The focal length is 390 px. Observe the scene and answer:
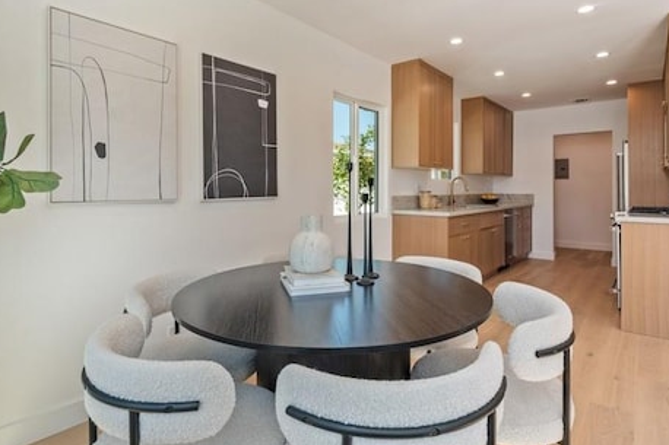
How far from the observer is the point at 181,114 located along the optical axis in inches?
91.7

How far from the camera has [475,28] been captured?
125 inches

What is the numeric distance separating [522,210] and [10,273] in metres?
6.14

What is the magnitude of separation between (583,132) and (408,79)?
144 inches

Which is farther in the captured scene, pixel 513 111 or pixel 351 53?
pixel 513 111

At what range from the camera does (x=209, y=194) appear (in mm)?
2499

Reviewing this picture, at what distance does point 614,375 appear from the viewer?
253cm

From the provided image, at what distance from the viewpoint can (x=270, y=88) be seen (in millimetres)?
2836

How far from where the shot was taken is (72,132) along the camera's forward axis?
1879 millimetres

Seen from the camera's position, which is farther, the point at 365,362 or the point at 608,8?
the point at 608,8

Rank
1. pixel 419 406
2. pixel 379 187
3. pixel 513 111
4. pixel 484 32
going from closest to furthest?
pixel 419 406, pixel 484 32, pixel 379 187, pixel 513 111

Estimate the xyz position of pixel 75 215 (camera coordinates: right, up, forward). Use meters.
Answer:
(-1.26, 0.05, 1.95)

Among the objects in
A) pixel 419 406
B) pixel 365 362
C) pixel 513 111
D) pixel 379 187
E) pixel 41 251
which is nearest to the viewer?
pixel 419 406

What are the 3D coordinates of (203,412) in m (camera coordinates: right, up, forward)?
(-0.29, -0.41, 0.91)

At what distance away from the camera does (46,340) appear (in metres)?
1.92

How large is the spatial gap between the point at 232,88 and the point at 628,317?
3.56 m

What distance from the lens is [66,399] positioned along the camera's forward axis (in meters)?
2.03

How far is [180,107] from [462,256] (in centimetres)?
332

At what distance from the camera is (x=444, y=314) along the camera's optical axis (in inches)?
48.9

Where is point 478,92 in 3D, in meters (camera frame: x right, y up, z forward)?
(2.04, 1.85, 5.38)

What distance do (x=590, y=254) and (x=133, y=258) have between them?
7220mm

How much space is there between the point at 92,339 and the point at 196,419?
0.37 metres

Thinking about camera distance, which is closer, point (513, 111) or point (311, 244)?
point (311, 244)
